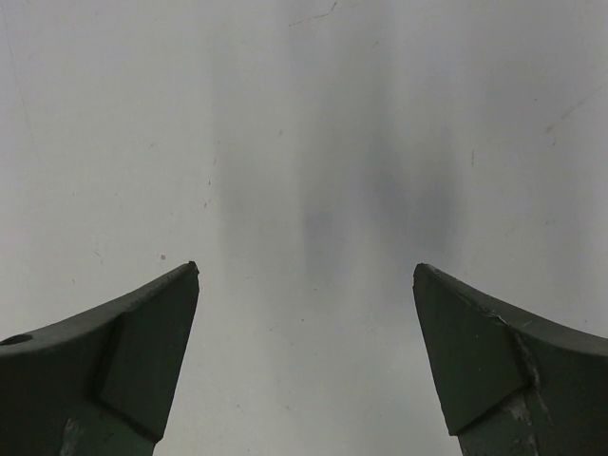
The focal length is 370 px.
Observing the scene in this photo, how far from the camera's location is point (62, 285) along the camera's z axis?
1.091 feet

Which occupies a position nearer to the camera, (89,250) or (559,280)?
(559,280)

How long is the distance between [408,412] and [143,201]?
0.24 meters

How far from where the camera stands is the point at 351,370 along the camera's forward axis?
24.1 cm

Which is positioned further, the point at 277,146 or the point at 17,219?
the point at 17,219

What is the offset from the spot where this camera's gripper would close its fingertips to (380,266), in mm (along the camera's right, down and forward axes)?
(46, 5, 80)

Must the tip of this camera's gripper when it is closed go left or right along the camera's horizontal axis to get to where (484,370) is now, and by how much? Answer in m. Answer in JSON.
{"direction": "right", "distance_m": 0.044}

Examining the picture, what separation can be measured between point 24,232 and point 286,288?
0.893 ft

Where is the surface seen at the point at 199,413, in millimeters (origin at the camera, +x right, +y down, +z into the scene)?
(-85, 143, 287)

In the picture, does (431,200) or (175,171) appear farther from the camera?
(175,171)

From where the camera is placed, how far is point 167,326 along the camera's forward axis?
0.12 metres

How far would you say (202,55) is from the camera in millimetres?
265

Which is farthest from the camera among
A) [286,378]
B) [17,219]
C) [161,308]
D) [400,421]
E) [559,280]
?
[17,219]

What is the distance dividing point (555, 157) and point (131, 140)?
0.952 ft

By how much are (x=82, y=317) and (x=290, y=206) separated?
167mm

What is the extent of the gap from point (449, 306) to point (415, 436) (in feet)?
0.52

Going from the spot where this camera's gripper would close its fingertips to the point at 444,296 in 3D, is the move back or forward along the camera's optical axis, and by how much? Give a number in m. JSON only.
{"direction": "back", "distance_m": 0.033}

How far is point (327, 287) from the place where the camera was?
243 millimetres

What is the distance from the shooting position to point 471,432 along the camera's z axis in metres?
0.10

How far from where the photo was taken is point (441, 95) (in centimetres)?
21.1

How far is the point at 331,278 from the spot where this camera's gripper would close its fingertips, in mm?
95

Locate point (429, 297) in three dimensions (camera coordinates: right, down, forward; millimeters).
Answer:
(43, 24, 130)

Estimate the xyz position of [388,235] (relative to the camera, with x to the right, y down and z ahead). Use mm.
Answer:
(49, 3, 227)

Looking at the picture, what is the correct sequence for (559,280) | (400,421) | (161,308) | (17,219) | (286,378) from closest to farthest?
1. (161,308)
2. (559,280)
3. (400,421)
4. (286,378)
5. (17,219)

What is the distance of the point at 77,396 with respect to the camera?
0.07 m

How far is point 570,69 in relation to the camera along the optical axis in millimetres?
189

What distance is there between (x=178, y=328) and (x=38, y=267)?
0.30m
